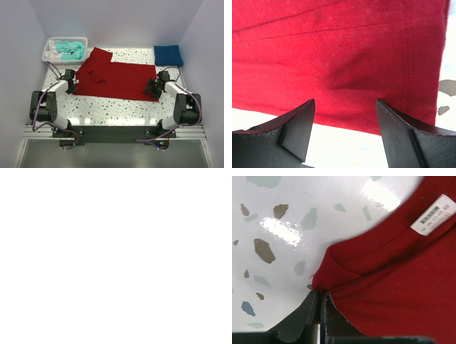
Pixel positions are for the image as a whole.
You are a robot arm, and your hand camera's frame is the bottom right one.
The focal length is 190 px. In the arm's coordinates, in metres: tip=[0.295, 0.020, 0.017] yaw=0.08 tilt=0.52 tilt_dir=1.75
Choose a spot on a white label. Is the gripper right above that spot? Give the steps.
White label: at (435, 214)
Spot straight below the gripper: (321, 291)
Gap right in the image ≈ 0.076 m
Gap up in the image ≈ 0.063 m
Image right, in the arm's axes = (cos(yaw), sin(yaw)) = (cos(0.08), sin(0.08)) = (0.997, 0.080)
Image up, in the arm's axes = (-sin(yaw), cos(yaw)) = (-0.080, 0.997)
Move = gap right × image right + gap up × image up = 0.076 × (0.997, 0.080) + 0.063 × (-0.080, 0.997) = (0.071, 0.069) m
Target = tip + move = (0.295, 0.020) + (0.071, 0.069) = (0.366, 0.089) m
Length of the move = √(0.071² + 0.069²) = 0.099 m
Lined up (within 0.02 m)? 0.099 ≥ 0.02, so no
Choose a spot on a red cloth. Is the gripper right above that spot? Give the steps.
Red cloth: at (376, 291)
Spot straight below the gripper: (321, 291)
Gap right in the image ≈ 0.043 m
Gap up in the image ≈ 0.004 m
Image right, in the arm's axes = (cos(yaw), sin(yaw)) = (cos(0.08), sin(0.08)) = (0.997, 0.080)
Image up, in the arm's axes = (-sin(yaw), cos(yaw)) = (-0.080, 0.997)
Move = gap right × image right + gap up × image up = 0.043 × (0.997, 0.080) + 0.004 × (-0.080, 0.997) = (0.043, 0.007) m
Target = tip + move = (0.295, 0.020) + (0.043, 0.007) = (0.338, 0.027) m
Length of the move = √(0.043² + 0.007²) = 0.044 m
Lined up (within 0.02 m)? 0.044 ≥ 0.02, so no
